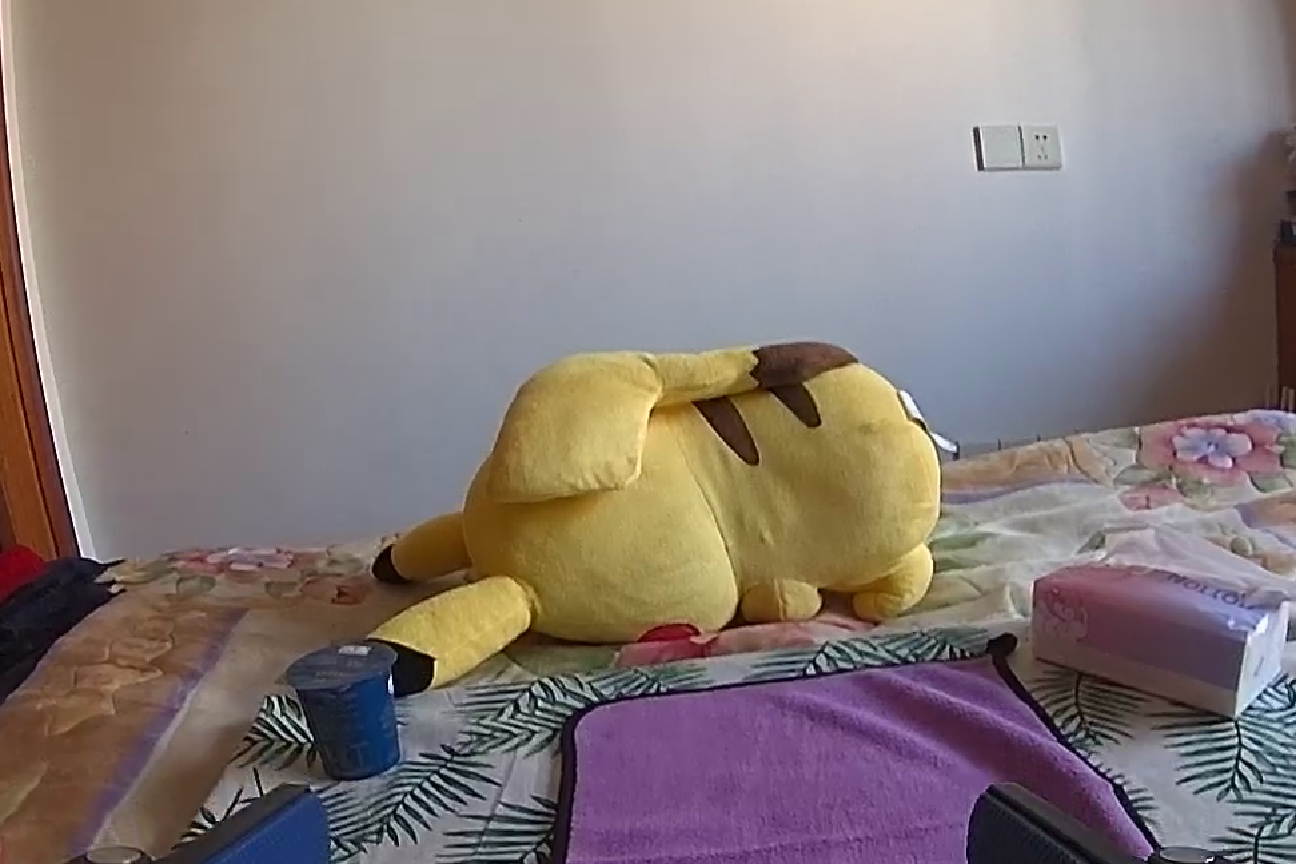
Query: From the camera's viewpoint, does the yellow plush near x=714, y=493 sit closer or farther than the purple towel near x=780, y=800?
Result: farther
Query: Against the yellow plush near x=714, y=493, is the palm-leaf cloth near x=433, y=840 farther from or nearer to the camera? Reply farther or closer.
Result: closer
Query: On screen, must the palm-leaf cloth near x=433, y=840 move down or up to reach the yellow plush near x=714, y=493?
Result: up
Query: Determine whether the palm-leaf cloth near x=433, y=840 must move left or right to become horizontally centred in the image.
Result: right
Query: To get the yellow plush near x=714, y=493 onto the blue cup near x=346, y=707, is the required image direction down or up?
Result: down
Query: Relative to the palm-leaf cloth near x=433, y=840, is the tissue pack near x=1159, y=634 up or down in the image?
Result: up
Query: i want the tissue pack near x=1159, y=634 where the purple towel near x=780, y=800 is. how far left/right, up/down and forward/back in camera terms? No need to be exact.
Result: 23 cm left, 8 cm down, 4 cm back
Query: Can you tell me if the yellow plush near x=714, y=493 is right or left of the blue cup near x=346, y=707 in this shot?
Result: right
